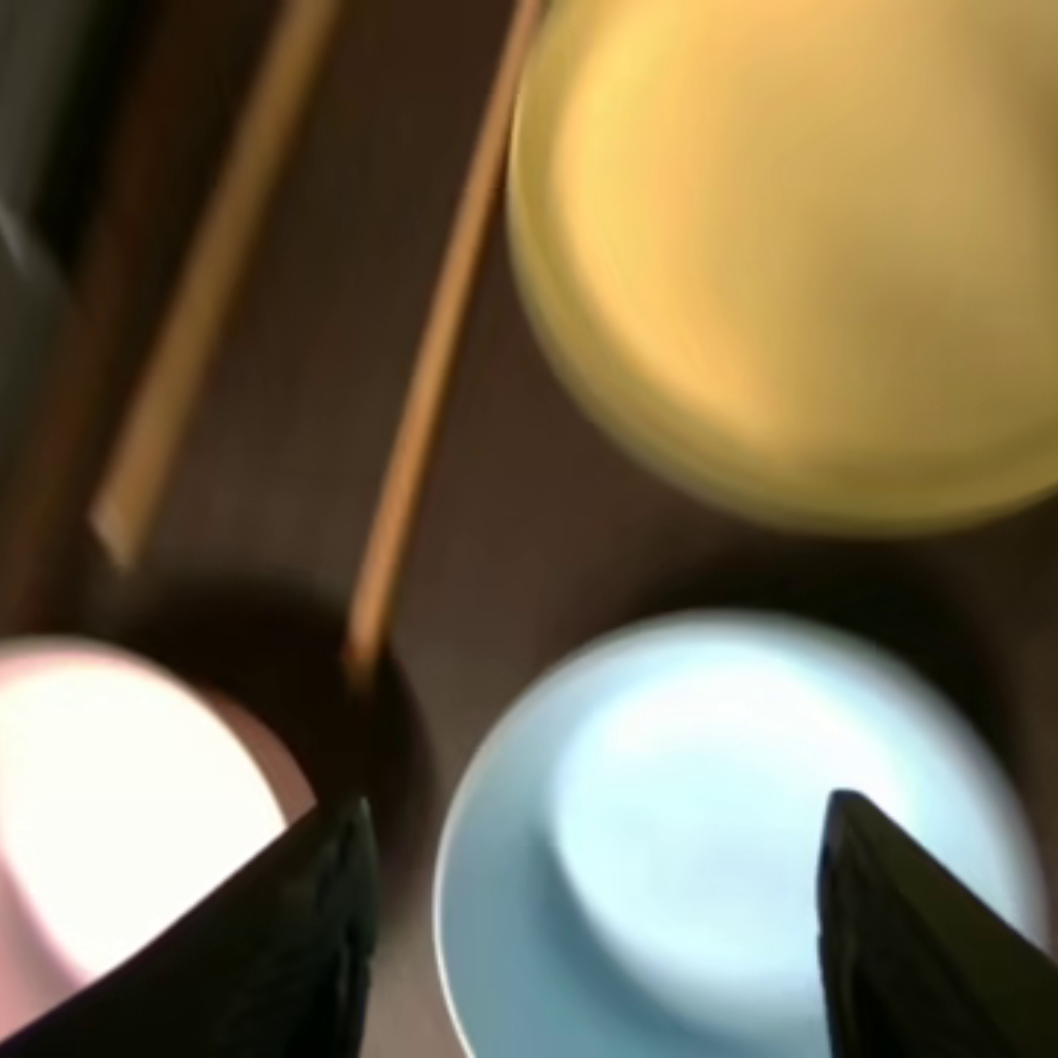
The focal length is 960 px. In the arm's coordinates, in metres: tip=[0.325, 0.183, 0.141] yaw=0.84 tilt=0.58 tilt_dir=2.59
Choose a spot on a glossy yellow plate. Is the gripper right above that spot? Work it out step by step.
Glossy yellow plate: at (903, 218)
Where the gripper would land: (657, 747)
Offset right in the image ≈ 0.066 m
Offset up in the image ≈ 0.137 m
Image right, in the arm's axes = (cos(yaw), sin(yaw)) = (cos(0.84), sin(0.84)) = (0.667, 0.745)
Image up, in the arm's axes = (-sin(yaw), cos(yaw)) = (-0.745, 0.667)
Move = offset right × image right + offset up × image up = 0.066 × (0.667, 0.745) + 0.137 × (-0.745, 0.667) = (-0.058, 0.141) m
Goal = tip + move = (0.325, 0.183) + (-0.058, 0.141) = (0.267, 0.324) m
Distance to move = √((-0.058)² + 0.141²) = 0.152 m
Lined up (within 0.02 m)? 0.152 ≥ 0.02, so no
